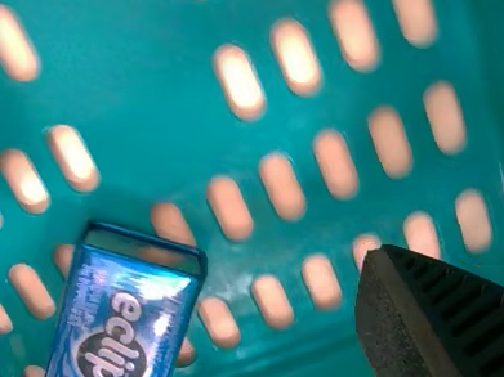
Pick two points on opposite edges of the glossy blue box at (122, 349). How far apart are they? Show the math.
Physical span ≈ 3.9 cm
Endpoints: (57, 330), (173, 364)
Apparent span = sqrt((173 - 57)^2 + (364 - 330)^2) = 121 px
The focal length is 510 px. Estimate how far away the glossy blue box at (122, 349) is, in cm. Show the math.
Distance = focal length * physical span / apparent span = 510 * 3.9 / 121 = 16.4 cm
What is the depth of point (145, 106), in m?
0.152
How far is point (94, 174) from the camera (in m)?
0.159
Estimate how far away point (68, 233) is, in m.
0.165
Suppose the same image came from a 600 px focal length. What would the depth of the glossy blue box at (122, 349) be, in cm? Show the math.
Distance = focal length * physical span / apparent span = 600 * 3.9 / 121 = 19.3 cm
